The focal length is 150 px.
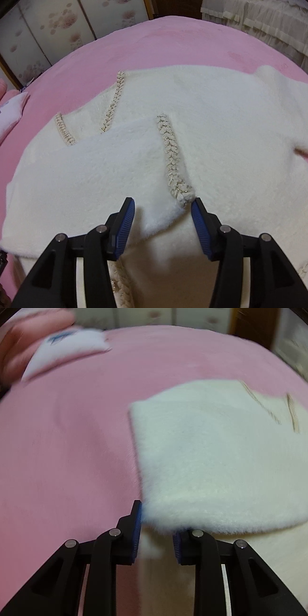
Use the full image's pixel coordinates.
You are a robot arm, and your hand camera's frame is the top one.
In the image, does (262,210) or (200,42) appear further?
(200,42)

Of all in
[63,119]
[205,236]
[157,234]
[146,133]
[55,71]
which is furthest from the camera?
[55,71]

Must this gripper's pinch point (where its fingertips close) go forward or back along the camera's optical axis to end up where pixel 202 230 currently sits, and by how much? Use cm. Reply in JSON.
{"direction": "back", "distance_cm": 4.9}

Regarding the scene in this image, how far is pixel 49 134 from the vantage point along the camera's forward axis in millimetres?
222

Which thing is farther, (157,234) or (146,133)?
(146,133)

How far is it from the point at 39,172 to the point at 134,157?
0.570 ft

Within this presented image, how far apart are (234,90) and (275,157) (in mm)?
107

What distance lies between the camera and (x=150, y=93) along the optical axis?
7.71 inches

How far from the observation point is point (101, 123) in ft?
0.631

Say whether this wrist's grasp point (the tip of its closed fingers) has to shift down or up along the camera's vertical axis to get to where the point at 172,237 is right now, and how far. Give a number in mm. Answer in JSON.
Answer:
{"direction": "down", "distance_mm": 25}

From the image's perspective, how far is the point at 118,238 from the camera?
0.225 ft

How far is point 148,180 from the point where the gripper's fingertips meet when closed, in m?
0.025

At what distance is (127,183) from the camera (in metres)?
0.139

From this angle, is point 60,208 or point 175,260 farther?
point 60,208

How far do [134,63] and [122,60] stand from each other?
0.066 m

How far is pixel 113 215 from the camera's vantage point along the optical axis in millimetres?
91

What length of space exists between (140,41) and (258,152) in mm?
527

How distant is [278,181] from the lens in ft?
0.328

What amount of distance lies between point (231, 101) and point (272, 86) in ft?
0.351

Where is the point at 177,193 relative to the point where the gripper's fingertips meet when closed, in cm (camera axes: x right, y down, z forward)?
(1.0, -1.3, -1.3)

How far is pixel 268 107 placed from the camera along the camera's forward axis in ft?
0.457

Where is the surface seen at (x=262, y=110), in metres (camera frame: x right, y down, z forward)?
(0.136, -0.058, 0.139)

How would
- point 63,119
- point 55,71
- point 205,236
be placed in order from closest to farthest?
point 205,236 → point 63,119 → point 55,71

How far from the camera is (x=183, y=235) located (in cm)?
10.4

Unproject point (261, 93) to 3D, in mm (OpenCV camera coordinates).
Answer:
(152, -90, 152)

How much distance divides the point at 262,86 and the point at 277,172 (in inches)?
5.71

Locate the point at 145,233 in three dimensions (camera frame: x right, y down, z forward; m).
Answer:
(-0.008, 0.067, 0.110)
